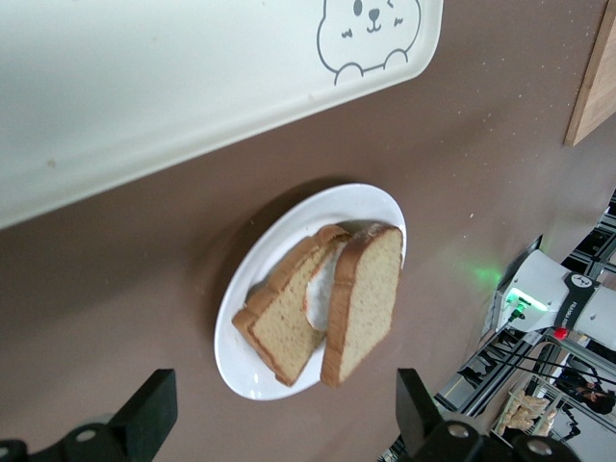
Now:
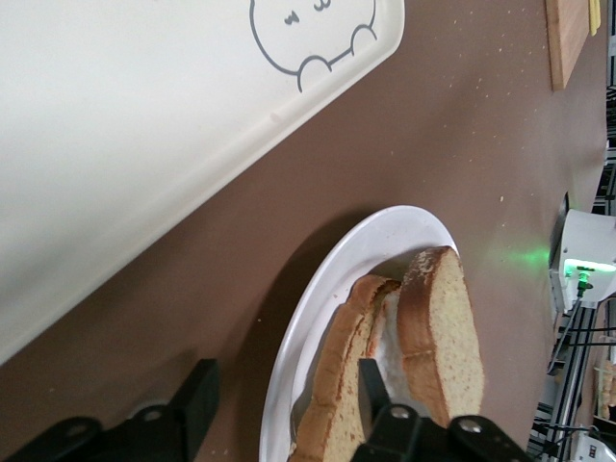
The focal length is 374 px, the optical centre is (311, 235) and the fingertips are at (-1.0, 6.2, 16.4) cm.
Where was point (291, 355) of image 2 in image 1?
[261, 252]
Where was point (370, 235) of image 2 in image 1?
[343, 197]
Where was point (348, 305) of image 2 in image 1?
[313, 238]
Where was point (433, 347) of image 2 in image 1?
[353, 282]
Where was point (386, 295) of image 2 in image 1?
[340, 242]
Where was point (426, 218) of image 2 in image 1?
[390, 202]
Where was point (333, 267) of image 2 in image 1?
[309, 208]
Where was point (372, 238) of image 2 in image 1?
[344, 200]
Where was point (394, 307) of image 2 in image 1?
[340, 250]
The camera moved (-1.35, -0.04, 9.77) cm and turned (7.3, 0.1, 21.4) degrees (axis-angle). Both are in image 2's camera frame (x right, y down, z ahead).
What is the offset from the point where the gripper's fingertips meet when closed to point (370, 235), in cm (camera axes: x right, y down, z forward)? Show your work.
Match in image 1: (343, 197)
Lens distortion: small
Corrected for the turn = (343, 197) rotated by (-7.3, -0.1, -21.4) degrees = (335, 235)
Shift in x = 335 - 370 = -35 px
Pixels from centre = 335 - 311 = 24 px
Depth = (focal length * move right - pixels from centre * move ahead) / shift = (374 * (-1.35) - 24 * 9.77) / (-35) = (-504.9 - 234.48) / (-35) = -739.38 / (-35) = 21.1 cm
Right of the camera = (x - centre x) * depth / focal length = (370 - 311) * 21.1 / 374 = 3.3 cm
Down from the camera = (y - centre y) * depth / focal length = (235 - 235) * 21.1 / 374 = 0.0 cm
From the fingertips = (right, down, depth) - fingertips = (3.3, 0.0, 21.1) - (-1.0, 6.2, 16.4) = (4.3, -6.2, 4.7) cm
Between the fingers? no
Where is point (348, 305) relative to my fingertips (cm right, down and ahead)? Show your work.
Match in image 1: (313, 238)
Lens distortion: small
Corrected for the turn = (313, 238) rotated by (-7.3, -0.1, -21.4) degrees = (322, 284)
Shift in x = 322 - 348 = -26 px
Pixels from centre = 322 - 311 = 11 px
Depth = (focal length * move right - pixels from centre * move ahead) / shift = (374 * (-1.35) - 11 * 9.77) / (-26) = (-504.9 - 107.47) / (-26) = -612.37 / (-26) = 23.6 cm
Right of the camera = (x - centre x) * depth / focal length = (348 - 311) * 23.6 / 374 = 2.3 cm
Down from the camera = (y - centre y) * depth / focal length = (305 - 235) * 23.6 / 374 = 4.4 cm
From the fingertips = (right, down, depth) - fingertips = (2.3, 4.4, 23.6) - (-1.0, 6.2, 16.4) = (3.3, -1.8, 7.2) cm
Between the fingers? no
